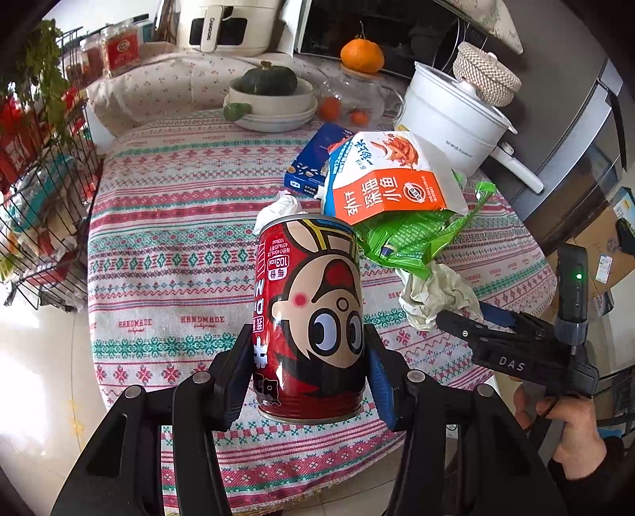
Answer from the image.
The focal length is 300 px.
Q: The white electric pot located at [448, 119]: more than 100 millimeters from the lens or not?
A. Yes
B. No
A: A
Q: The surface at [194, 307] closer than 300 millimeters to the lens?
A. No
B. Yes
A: B
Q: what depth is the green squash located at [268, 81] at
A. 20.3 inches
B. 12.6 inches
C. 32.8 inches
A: B
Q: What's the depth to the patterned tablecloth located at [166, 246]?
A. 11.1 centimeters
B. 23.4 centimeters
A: B
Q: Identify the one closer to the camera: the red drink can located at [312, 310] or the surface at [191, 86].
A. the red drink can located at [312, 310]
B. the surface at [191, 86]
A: A
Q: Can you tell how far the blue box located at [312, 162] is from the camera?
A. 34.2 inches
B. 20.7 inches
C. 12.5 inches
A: C
